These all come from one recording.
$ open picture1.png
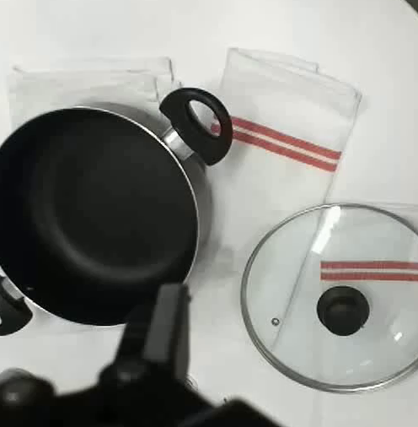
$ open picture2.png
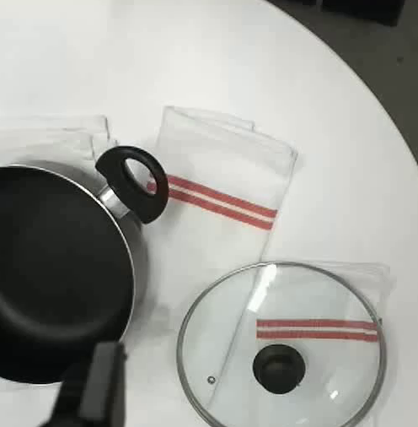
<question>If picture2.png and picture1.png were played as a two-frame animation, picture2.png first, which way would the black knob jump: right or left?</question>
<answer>Right.</answer>
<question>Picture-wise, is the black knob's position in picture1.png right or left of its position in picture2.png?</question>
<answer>Right.</answer>
